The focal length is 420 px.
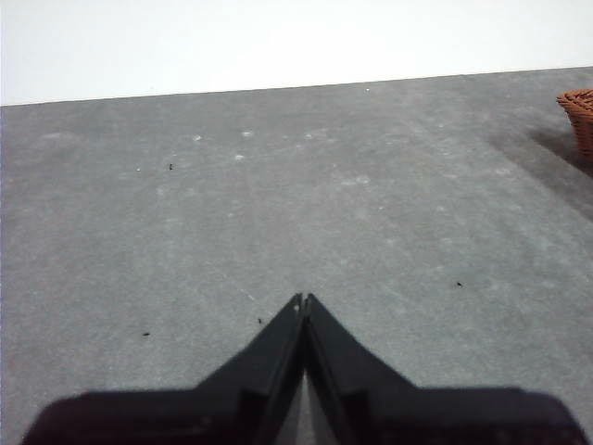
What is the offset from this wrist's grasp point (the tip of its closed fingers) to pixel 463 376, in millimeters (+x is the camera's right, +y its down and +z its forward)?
(92, 61, 110)

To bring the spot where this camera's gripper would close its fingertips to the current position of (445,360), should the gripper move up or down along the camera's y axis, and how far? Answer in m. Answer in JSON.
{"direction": "down", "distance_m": 0.055}

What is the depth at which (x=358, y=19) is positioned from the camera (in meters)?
0.681

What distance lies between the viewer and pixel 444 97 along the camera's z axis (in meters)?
0.660

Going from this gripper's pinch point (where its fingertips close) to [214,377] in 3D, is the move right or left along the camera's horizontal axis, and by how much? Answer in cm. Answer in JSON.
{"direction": "left", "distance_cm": 1.8}

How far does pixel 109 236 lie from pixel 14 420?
0.556 ft

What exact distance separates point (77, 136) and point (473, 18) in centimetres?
64.7

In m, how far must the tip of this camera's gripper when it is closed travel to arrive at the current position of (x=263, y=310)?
0.162

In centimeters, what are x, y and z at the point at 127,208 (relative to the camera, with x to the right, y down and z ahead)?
(-16.7, -1.4, 40.2)

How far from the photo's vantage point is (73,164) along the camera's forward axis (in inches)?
19.00

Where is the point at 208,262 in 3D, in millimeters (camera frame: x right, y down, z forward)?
(-76, 31, 333)

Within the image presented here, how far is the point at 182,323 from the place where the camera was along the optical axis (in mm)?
280

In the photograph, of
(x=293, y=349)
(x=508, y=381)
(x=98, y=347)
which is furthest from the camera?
(x=98, y=347)

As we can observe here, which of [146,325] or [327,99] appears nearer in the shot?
[146,325]

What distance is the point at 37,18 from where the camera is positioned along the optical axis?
1.975 ft

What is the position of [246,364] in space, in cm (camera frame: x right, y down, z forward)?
(-1.2, 2.9, 8.7)

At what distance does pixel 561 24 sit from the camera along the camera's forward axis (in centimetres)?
74.6

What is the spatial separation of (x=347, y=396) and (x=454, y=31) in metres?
0.781

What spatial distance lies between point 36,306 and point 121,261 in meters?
0.064

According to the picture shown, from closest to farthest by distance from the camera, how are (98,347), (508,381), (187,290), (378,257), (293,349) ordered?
1. (293,349)
2. (508,381)
3. (98,347)
4. (187,290)
5. (378,257)

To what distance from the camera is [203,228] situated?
0.372 m

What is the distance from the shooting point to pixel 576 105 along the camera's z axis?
1.477 ft

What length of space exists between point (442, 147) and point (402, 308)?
28.1 centimetres

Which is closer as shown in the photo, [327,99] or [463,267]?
[463,267]

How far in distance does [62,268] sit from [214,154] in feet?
0.732

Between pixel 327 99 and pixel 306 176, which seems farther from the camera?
pixel 327 99

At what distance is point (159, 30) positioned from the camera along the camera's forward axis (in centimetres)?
63.9
